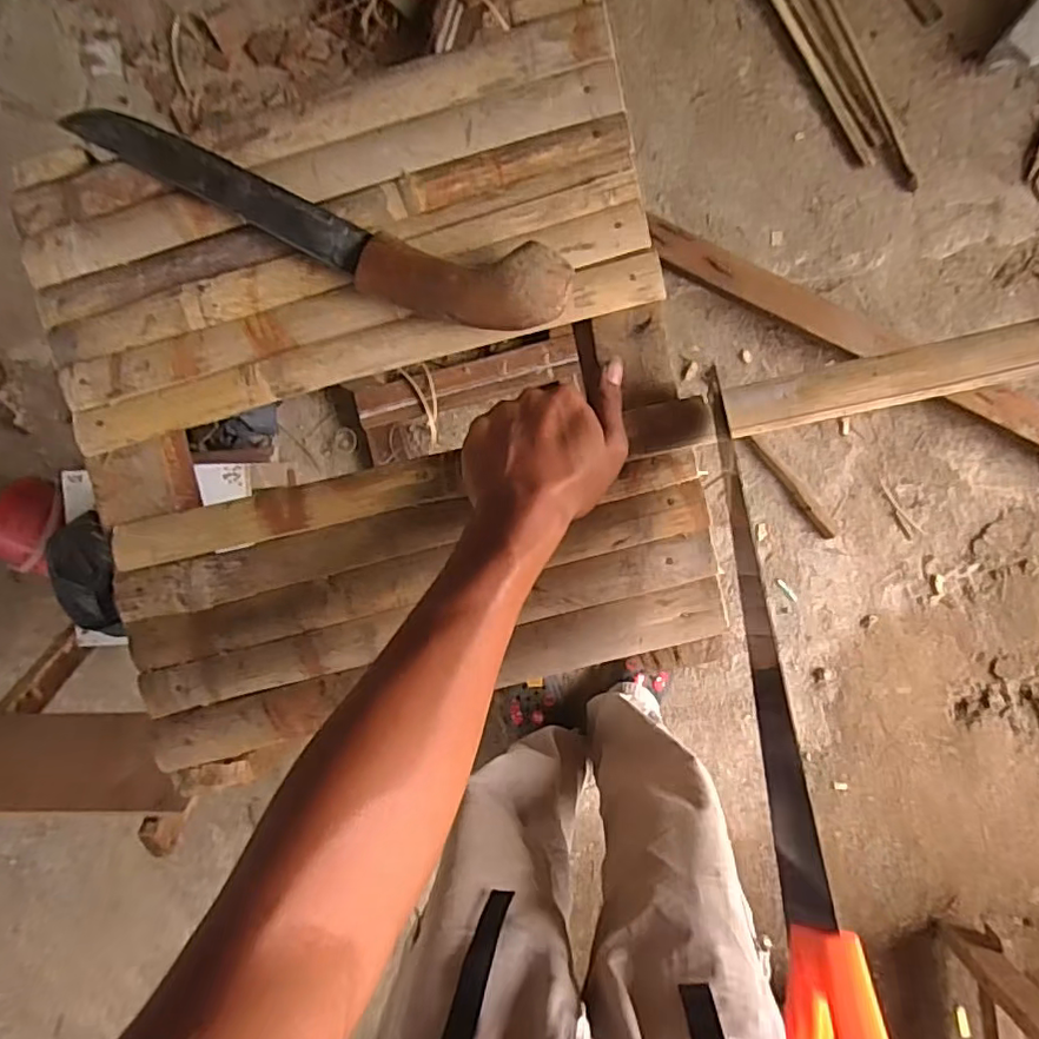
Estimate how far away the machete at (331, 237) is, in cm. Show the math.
Edges: (61, 124), (568, 285)
Actual span: about 33.7 cm
Apparent span = sqrt((568 - 61)^2 + (285 - 124)^2) = 532 px
Focal length: about 670 px
Distance = focal length * actual span / apparent span = 670 * 33.7 / 532 = 42.4 cm
